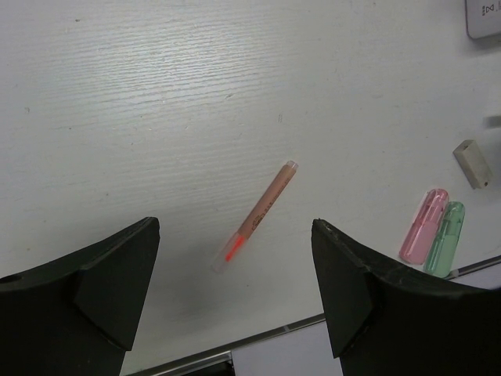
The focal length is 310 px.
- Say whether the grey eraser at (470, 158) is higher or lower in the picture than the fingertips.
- Higher
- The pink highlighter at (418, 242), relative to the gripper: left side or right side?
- Right
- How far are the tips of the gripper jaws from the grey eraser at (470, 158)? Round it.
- 31cm
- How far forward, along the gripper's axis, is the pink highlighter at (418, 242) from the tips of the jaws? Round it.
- 8cm
